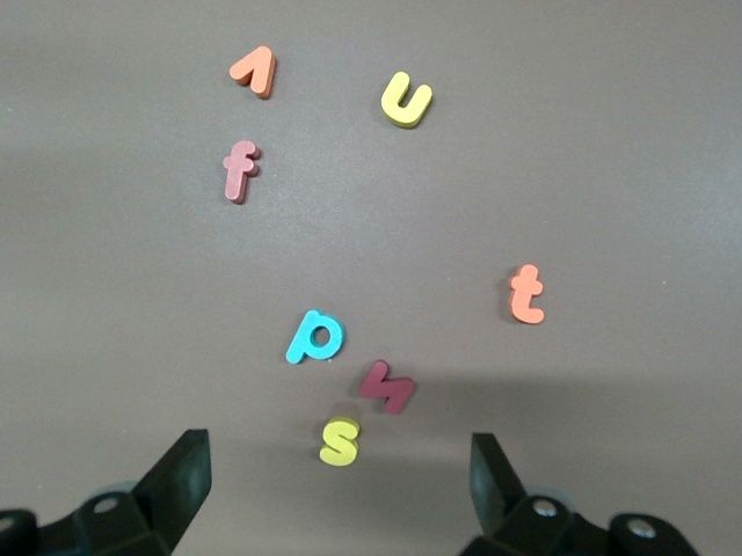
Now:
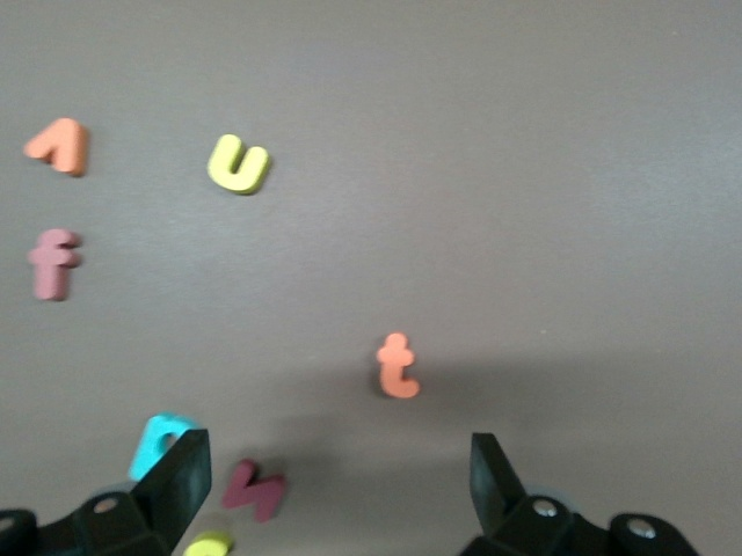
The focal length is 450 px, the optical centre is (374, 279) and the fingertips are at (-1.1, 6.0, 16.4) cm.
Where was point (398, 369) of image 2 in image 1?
[527, 297]
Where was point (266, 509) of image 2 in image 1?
[394, 404]
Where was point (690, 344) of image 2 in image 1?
out of view
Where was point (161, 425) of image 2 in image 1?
[315, 319]
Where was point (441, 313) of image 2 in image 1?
[571, 252]
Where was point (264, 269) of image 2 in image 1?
[416, 196]
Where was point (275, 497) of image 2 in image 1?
[403, 395]
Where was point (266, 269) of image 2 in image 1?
[417, 196]
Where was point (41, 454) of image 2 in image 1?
[213, 334]
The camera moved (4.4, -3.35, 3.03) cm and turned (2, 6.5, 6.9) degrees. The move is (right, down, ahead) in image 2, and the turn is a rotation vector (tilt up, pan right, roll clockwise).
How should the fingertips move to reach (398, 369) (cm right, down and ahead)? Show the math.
In image 1: (527, 297)
Lens distortion: small
With the camera's turn undone = (527, 297) rotated by (-2, -6.5, -6.9) degrees = (474, 297)
Parallax in x = 474 - 398 = 76 px
Pixels from centre = 474 - 374 = 100 px
Depth = (focal length * move right - pixels from centre * move ahead) / parallax = (450 * 4.4 - 100 * 3.03) / 76 = (1980 - 303) / 76 = 1677 / 76 = 22.1 cm
Right of the camera = (x - centre x) * depth / focal length = (398 - 374) * 22.1 / 450 = 1.2 cm
Down from the camera = (y - centre y) * depth / focal length = (369 - 279) * 22.1 / 450 = 4.4 cm
From the fingertips = (right, down, depth) - fingertips = (1.2, 4.4, 22.1) - (-1.1, 6.0, 16.4) = (2.3, -1.6, 5.7) cm
Between the fingers? no
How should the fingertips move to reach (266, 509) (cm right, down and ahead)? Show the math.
In image 1: (394, 404)
Lens distortion: small
With the camera's turn undone = (394, 404) rotated by (-2, -6.5, -6.9) degrees = (359, 421)
Parallax in x = 359 - 266 = 93 px
Pixels from centre = 359 - 374 = -15 px
Depth = (focal length * move right - pixels from centre * move ahead) / parallax = (450 * 4.4 - (-15) * 3.03) / 93 = (1980 - (-45.45)) / 93 = 2025.45 / 93 = 21.8 cm
Right of the camera = (x - centre x) * depth / focal length = (266 - 374) * 21.8 / 450 = -5.2 cm
Down from the camera = (y - centre y) * depth / focal length = (509 - 279) * 21.8 / 450 = 11.1 cm
From the fingertips = (right, down, depth) - fingertips = (-5.2, 11.1, 21.8) - (-1.1, 6.0, 16.4) = (-4.1, 5.1, 5.4) cm
Between the fingers? no
